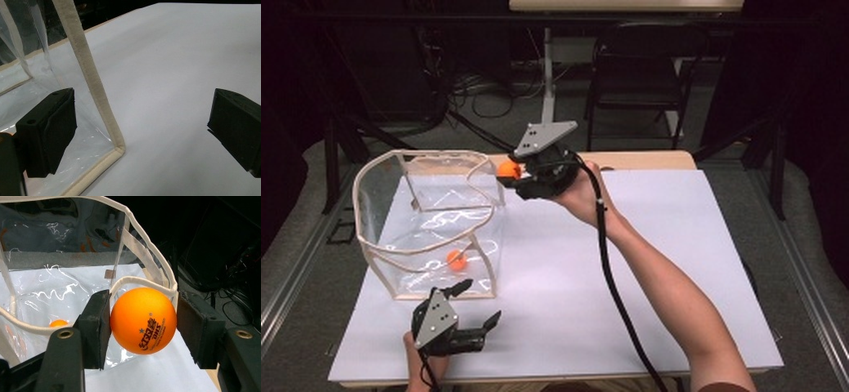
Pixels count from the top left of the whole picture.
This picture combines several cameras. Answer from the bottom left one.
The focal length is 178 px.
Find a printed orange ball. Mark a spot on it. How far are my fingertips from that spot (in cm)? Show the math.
Where the fingertips would meet: pixel (143, 304), depth ≈ 11.2 cm
Printed orange ball: pixel (144, 320), depth ≈ 7.6 cm
Ahead = object depth − fingertip depth = 7.6 − 11.2 = -3.6 cm
Right of the fingertips ≈ -0.3 cm
Down from the fingertips ≈ 0.5 cm
Total distance = √(ahead² + right² + down²) = √((-3.6)² + (-0.3)² + 0.5²) = 3.6 cm
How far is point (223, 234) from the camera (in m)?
1.293
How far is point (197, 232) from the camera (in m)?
1.337
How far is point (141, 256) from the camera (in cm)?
32.3
